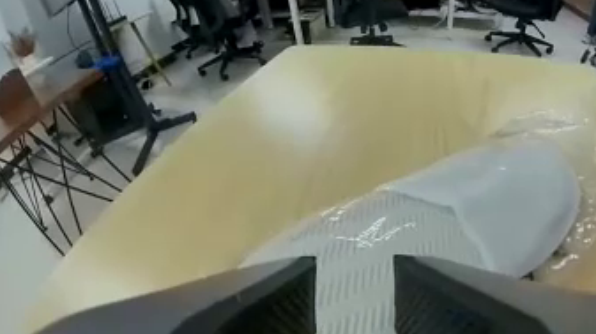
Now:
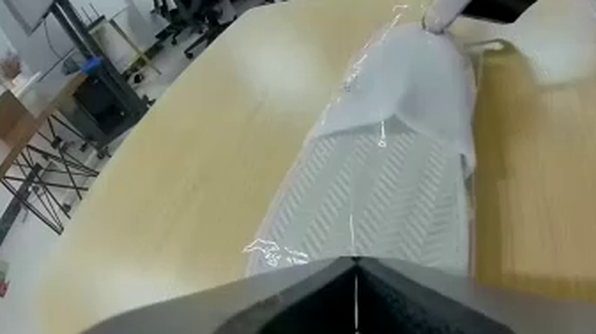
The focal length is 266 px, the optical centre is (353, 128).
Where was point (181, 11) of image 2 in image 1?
[202, 28]
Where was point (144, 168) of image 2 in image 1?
[177, 204]
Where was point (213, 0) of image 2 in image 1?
[235, 24]
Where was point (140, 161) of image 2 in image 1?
[172, 194]
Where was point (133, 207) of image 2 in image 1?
[164, 249]
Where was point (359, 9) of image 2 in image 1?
[411, 70]
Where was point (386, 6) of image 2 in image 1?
[438, 70]
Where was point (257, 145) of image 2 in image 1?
[320, 204]
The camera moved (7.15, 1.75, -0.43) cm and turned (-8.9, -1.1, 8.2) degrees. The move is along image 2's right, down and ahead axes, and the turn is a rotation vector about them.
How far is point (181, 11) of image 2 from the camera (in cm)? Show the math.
Match in image 1: (202, 28)
Lens distortion: too large to triangulate
Estimated depth ~ 185.5 cm
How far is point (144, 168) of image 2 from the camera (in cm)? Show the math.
Match in image 1: (177, 204)
Lens distortion: too large to triangulate
Estimated depth ~ 25.0 cm
